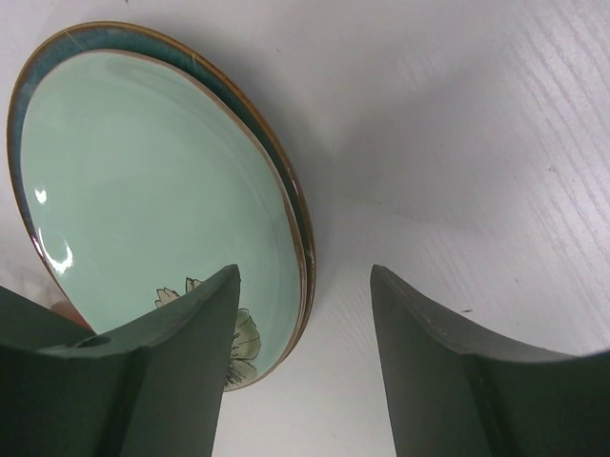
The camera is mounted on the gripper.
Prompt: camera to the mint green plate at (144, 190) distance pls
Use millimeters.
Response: 213

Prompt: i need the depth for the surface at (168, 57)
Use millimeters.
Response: 165

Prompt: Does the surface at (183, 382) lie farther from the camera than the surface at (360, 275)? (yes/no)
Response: no

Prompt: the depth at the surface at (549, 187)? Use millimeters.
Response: 148

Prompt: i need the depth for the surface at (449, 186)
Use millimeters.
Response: 163

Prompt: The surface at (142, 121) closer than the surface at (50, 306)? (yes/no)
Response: yes

